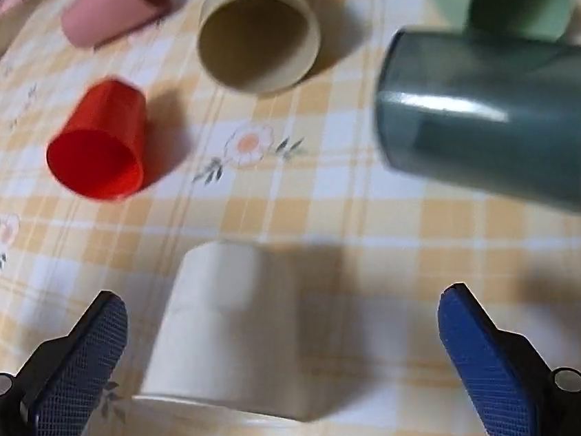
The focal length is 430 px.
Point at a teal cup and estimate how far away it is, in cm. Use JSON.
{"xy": [498, 113], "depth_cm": 13.4}
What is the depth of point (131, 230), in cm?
25.6
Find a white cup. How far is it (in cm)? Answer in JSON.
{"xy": [226, 353], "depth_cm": 13.1}
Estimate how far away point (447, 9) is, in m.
0.196
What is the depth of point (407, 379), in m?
0.155
